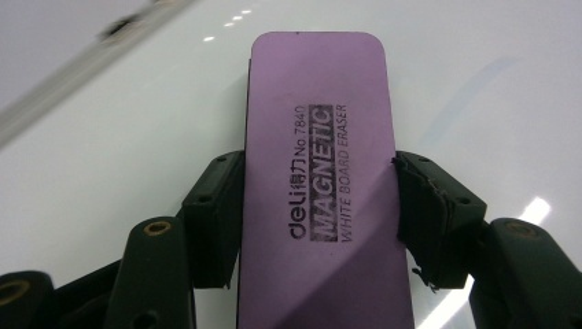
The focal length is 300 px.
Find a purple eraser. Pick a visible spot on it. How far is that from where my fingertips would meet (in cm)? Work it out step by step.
Where the fingertips would meet: pixel (316, 184), depth ~ 11.4 cm
Purple eraser: pixel (324, 276), depth ~ 7.9 cm
Forward = object depth - fingertip depth = 7.9 - 11.4 = -3.5 cm
Right of the fingertips ~ -0.1 cm
Down from the fingertips ~ 2.2 cm
Total distance = sqrt(forward**2 + right**2 + down**2) = sqrt((-3.5)**2 + (-0.1)**2 + 2.2**2) = 4.1 cm
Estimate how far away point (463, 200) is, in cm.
6.7
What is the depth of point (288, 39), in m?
0.10
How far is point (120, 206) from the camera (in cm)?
12.9
